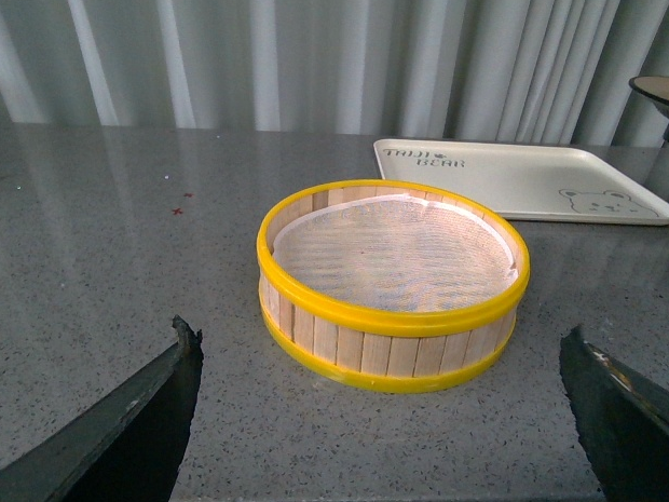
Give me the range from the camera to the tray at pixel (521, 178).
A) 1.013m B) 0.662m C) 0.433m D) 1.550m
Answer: B
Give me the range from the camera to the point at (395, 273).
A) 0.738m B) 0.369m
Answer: B
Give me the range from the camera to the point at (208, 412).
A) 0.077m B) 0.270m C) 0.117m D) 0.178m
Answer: B
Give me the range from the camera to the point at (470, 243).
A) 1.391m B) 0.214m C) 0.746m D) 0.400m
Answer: D
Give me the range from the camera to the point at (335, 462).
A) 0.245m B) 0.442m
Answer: A
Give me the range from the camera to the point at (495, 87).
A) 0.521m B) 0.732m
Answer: B
